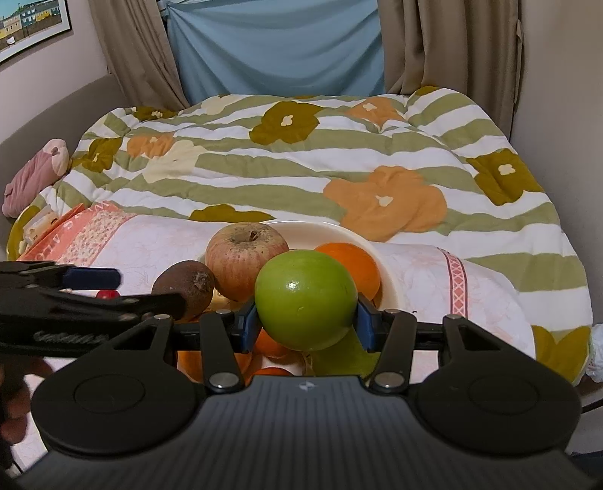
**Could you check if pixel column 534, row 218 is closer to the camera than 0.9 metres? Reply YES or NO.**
YES.

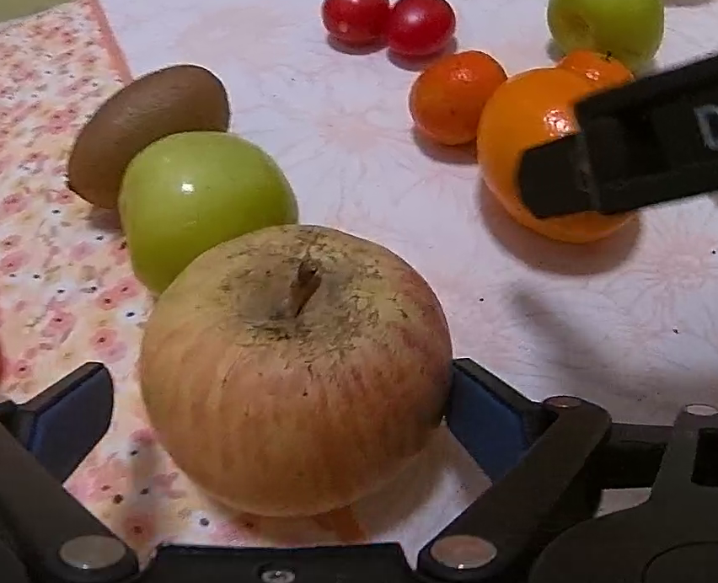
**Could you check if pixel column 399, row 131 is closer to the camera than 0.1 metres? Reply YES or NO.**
NO.

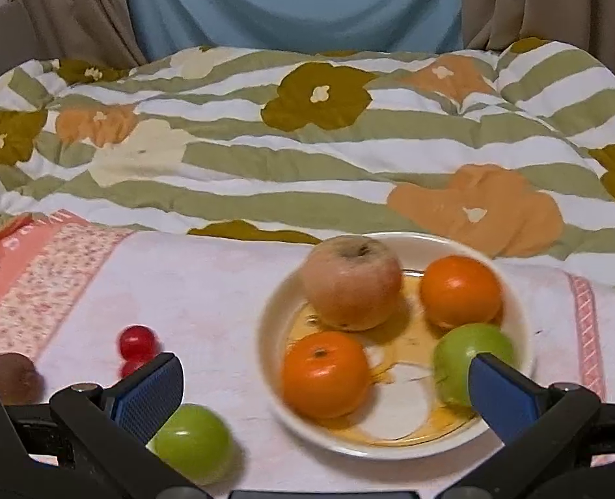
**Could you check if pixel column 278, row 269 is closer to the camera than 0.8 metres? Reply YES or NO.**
YES.

